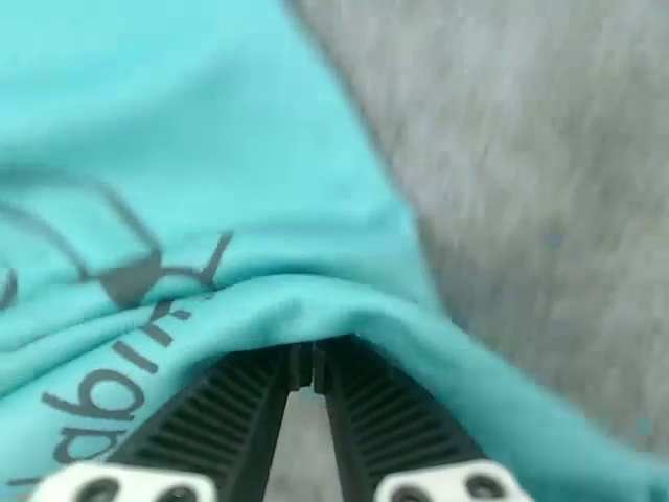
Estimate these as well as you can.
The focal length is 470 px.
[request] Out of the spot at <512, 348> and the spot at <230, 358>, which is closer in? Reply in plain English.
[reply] Between the spot at <512, 348> and the spot at <230, 358>, the one closer to the camera is the spot at <230, 358>.
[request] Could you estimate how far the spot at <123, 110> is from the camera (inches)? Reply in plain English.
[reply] The distance between the lens and the spot at <123, 110> is 5 in.
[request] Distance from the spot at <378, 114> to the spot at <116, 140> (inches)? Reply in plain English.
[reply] In the real scene, the spot at <116, 140> and the spot at <378, 114> are separated by 3 in, point to point.
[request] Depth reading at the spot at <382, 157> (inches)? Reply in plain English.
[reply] The distance from the camera to the spot at <382, 157> is 6 in.
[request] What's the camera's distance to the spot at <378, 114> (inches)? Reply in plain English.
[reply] The camera's distance to the spot at <378, 114> comes out to 6 in.
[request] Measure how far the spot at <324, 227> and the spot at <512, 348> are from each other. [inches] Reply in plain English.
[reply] The vector from the spot at <324, 227> to the spot at <512, 348> has a length of 3 in.
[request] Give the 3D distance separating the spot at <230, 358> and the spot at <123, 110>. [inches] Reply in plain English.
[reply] The 3D distance between the spot at <230, 358> and the spot at <123, 110> comes to 3 in.
